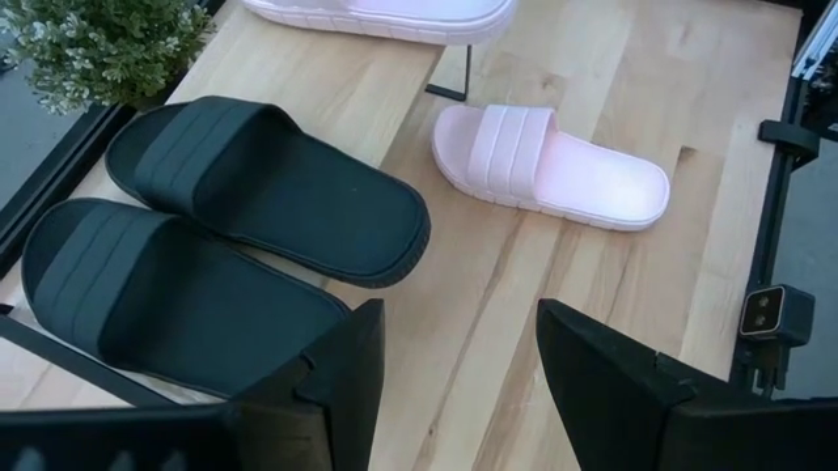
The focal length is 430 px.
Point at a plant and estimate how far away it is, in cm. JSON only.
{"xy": [109, 47], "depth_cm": 35.9}
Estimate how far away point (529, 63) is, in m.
0.523
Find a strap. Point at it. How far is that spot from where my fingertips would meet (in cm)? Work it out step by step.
Where the fingertips would meet: pixel (461, 313), depth ≈ 11.0 cm
Strap: pixel (513, 130), depth ≈ 42.4 cm
Ahead = object depth - fingertip depth = 42.4 - 11.0 = 31.4 cm
Right of the fingertips ≈ 8.1 cm
Down from the fingertips ≈ -12.8 cm
Straight-line distance = √(ahead² + right² + down²) = √(31.4² + 8.1² + (-12.8)²) = 34.9 cm
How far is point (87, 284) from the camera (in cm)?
23.1
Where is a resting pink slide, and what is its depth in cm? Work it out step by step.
Pixel: (513, 162)
Edges: (433, 135), (669, 190)
Apparent span = √((669 - 433)² + (190 - 135)²) = 242 px
Real span ≈ 24.7 cm
Depth = focal length · real span / apparent span = 430 · 24.7 / 242 = 43.9 cm
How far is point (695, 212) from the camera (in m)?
0.444
